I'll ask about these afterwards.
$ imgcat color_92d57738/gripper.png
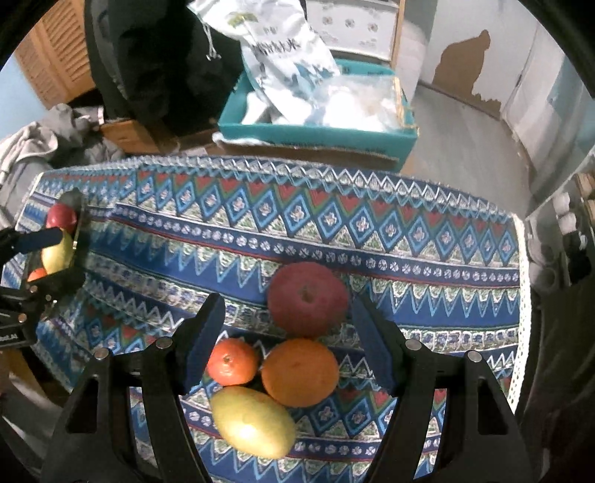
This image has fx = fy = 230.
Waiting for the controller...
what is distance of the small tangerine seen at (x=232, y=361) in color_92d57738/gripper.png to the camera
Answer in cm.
17.3 cm
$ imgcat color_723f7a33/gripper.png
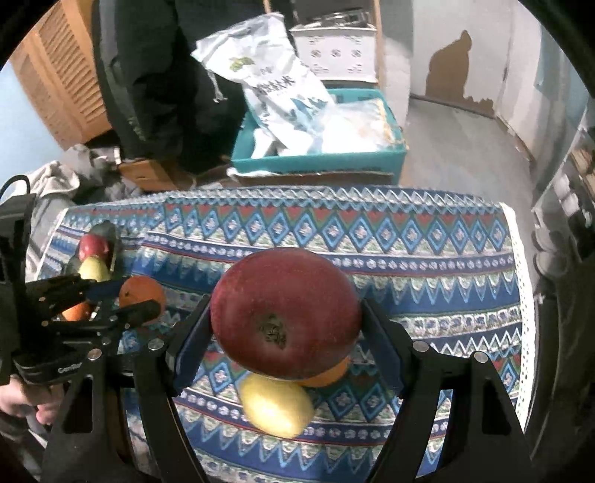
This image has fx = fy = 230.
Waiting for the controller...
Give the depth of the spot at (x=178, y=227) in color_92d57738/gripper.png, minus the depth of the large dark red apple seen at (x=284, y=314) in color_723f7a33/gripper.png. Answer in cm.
18.1 cm
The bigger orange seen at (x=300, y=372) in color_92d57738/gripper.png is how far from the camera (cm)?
15.9 cm
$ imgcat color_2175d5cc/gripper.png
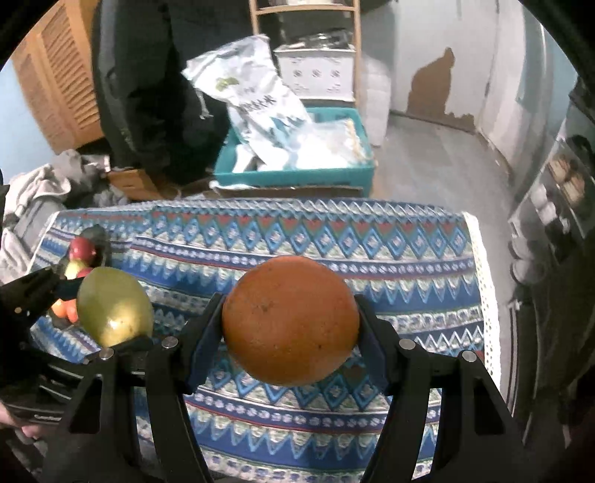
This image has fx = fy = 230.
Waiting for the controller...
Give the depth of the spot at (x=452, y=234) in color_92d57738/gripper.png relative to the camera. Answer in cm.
22.8 cm
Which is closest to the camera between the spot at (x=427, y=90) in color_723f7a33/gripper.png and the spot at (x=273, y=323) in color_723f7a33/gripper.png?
the spot at (x=273, y=323) in color_723f7a33/gripper.png
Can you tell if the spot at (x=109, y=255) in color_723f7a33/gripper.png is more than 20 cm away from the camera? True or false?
true
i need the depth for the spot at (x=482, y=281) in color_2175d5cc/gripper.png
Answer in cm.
24.2 cm
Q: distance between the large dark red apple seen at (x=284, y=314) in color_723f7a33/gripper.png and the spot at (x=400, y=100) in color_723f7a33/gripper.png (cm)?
110.0 cm
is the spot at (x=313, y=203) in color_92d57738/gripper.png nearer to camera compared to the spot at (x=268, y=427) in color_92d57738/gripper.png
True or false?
false
